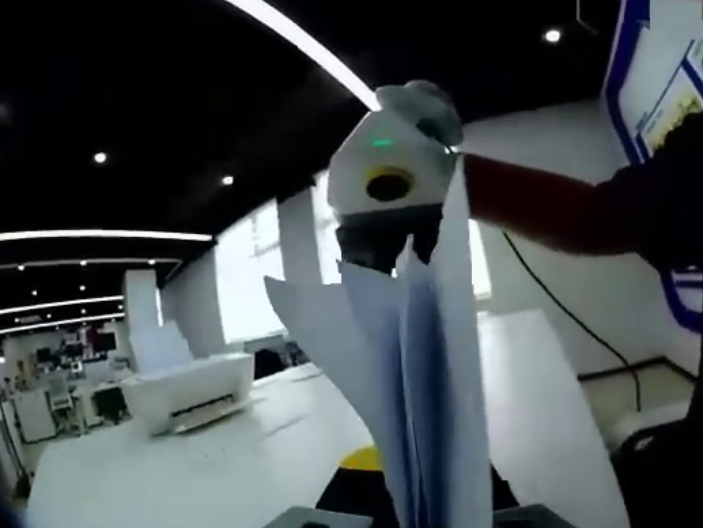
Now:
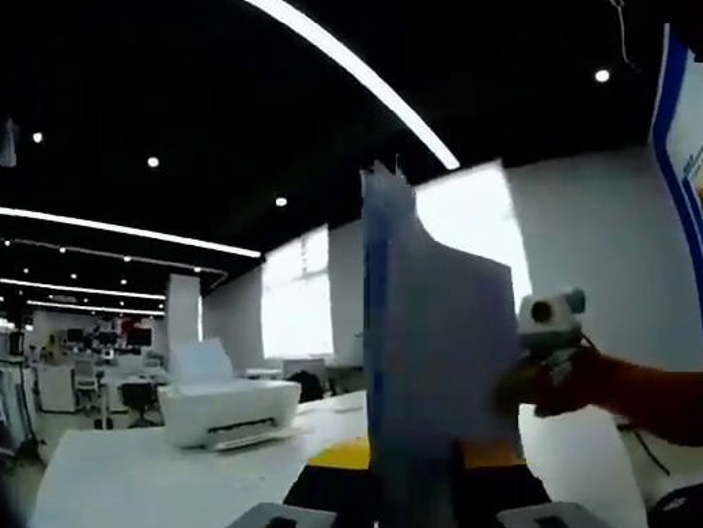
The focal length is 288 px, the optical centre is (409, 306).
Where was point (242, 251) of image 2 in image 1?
[194, 236]
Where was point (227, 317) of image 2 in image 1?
[185, 306]
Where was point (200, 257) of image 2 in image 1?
[154, 249]
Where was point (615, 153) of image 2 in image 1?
[566, 112]
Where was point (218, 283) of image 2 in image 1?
[173, 273]
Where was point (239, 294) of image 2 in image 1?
[195, 280]
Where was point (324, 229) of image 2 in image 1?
[273, 203]
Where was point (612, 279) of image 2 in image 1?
hidden
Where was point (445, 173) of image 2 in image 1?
hidden
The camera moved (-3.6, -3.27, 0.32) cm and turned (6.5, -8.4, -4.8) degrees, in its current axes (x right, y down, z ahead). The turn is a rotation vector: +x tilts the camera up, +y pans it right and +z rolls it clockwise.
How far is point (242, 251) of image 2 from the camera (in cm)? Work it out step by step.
Match in image 1: (194, 236)
Lens distortion: too large to triangulate
Estimated depth ≈ 387.9 cm
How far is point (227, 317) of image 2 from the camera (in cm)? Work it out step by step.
Match in image 1: (185, 306)
Lens distortion: too large to triangulate
Estimated depth ≈ 511.1 cm
